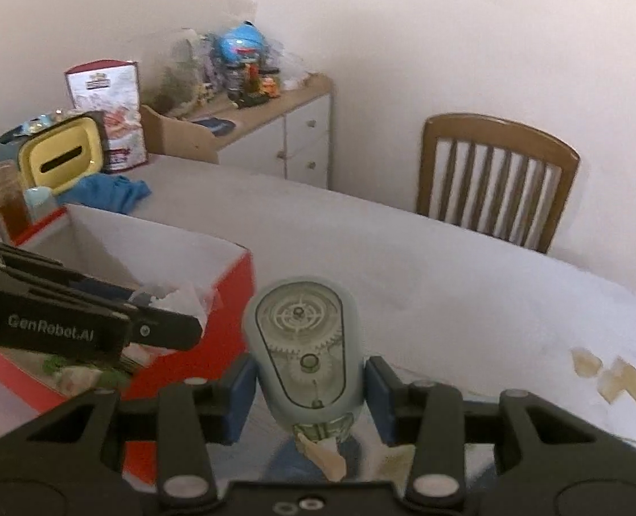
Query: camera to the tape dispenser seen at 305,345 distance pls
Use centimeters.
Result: Roughly 13.4 centimeters.
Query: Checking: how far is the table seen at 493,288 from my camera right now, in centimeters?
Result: Estimated at 51.6 centimeters.
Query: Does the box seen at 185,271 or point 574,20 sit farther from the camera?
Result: Point 574,20 is farther.
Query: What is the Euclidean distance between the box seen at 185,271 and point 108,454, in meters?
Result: My estimate is 0.387 meters.
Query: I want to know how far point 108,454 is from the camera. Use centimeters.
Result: The camera is 6.6 centimeters from point 108,454.
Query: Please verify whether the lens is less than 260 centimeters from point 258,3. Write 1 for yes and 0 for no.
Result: 1
